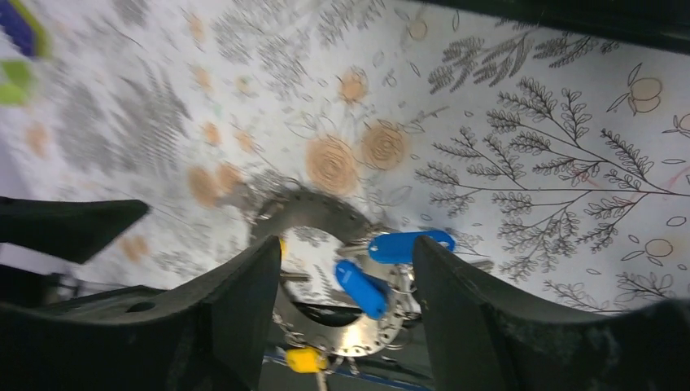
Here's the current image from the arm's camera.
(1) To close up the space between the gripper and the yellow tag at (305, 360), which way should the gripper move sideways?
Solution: Left.
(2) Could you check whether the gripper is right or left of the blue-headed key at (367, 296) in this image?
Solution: Left.
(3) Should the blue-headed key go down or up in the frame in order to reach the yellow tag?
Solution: Down.
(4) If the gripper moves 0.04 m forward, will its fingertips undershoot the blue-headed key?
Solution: No.
